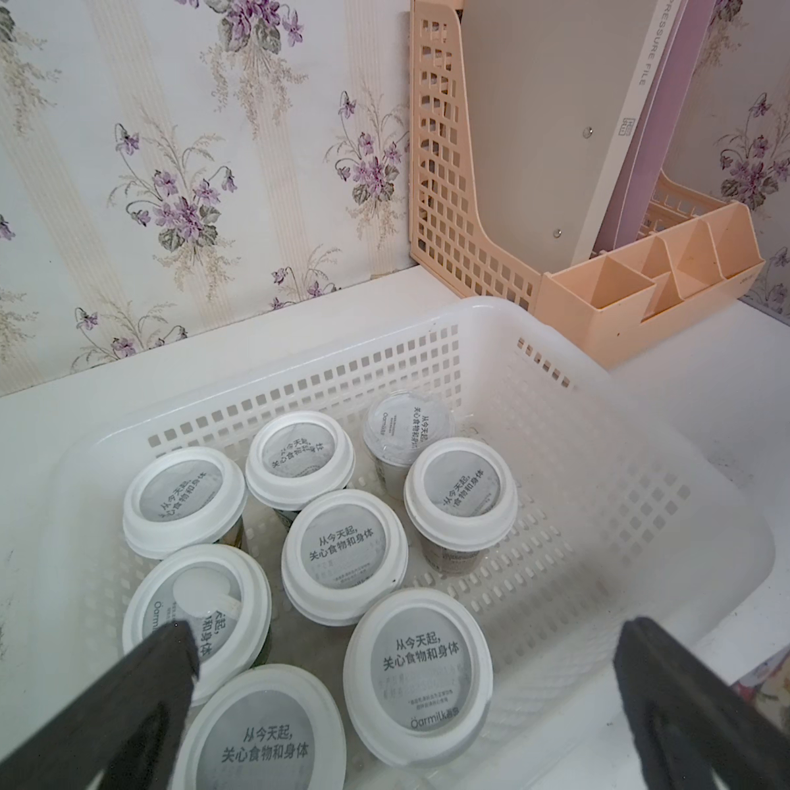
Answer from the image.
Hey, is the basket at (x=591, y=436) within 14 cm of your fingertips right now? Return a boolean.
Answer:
False
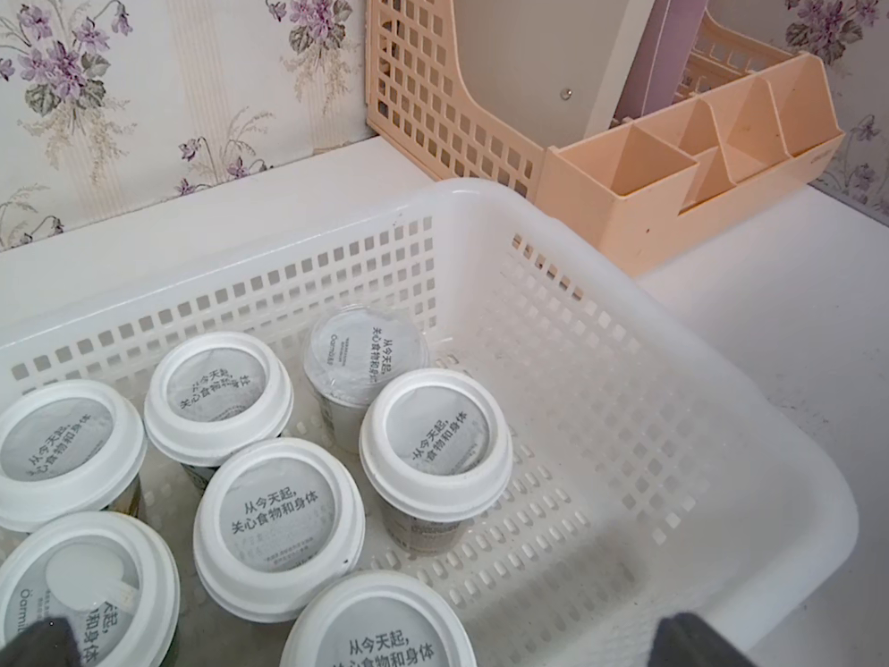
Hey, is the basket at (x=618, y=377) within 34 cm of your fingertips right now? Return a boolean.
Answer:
True
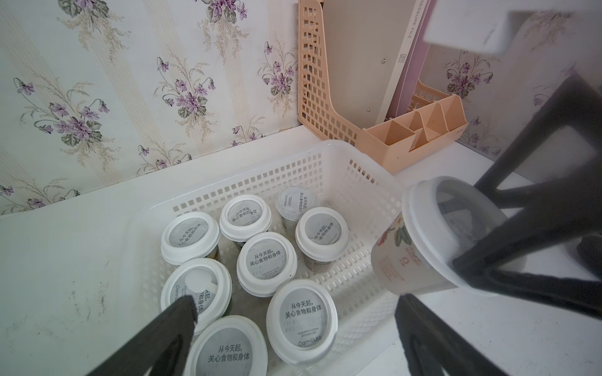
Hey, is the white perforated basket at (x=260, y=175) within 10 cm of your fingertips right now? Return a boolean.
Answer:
False
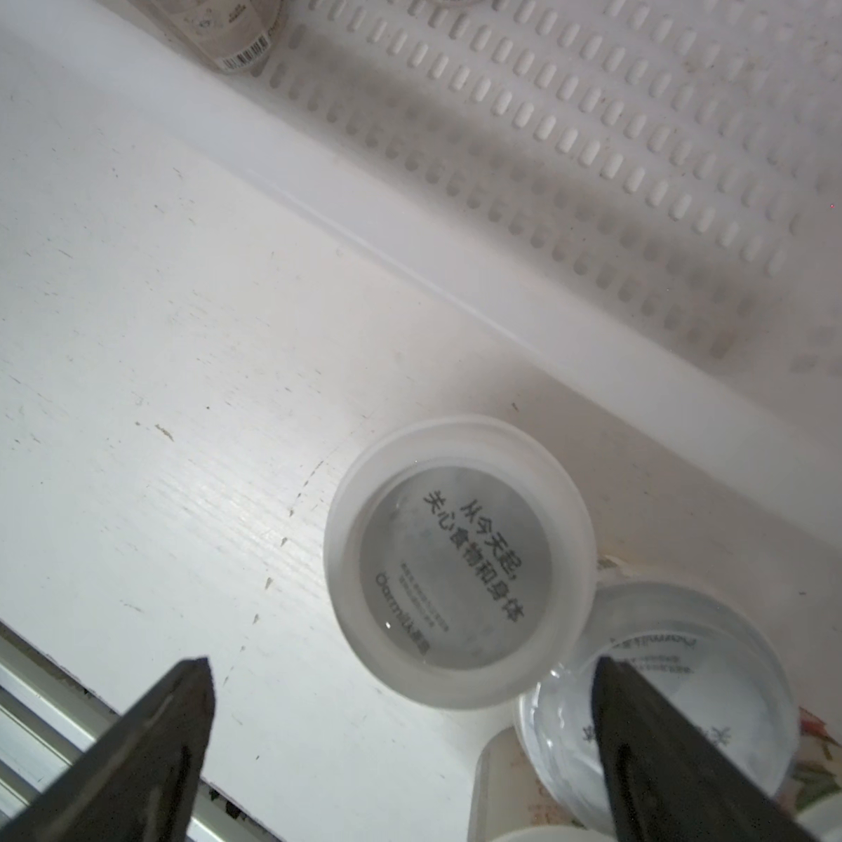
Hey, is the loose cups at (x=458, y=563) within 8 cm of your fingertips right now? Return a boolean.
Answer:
True
